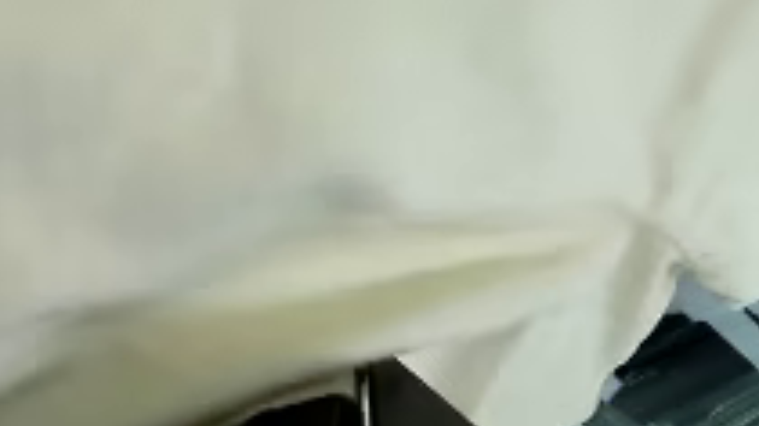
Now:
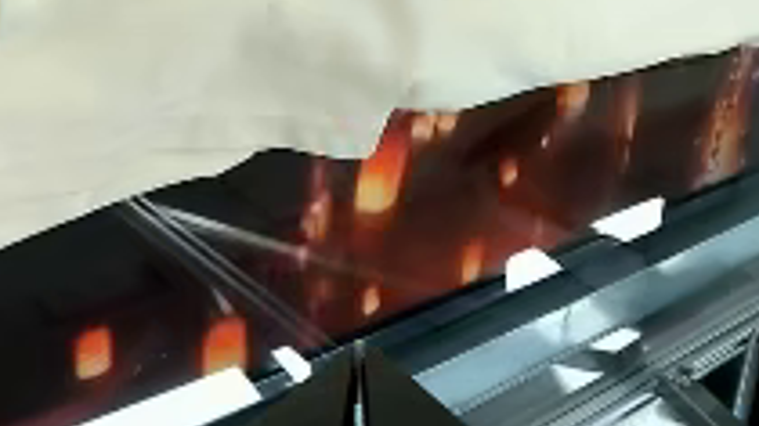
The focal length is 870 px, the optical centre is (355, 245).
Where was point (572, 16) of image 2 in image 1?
out of view
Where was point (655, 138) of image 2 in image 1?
out of view
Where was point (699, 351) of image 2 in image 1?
out of view
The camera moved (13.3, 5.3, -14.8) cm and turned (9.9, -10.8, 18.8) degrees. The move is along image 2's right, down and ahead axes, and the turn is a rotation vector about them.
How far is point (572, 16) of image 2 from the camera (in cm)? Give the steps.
In image 1: out of view, so can't triangulate
Estimated depth ≈ 37.6 cm
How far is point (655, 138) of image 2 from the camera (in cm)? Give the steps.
In image 1: out of view, so can't triangulate
Estimated depth ≈ 52.7 cm
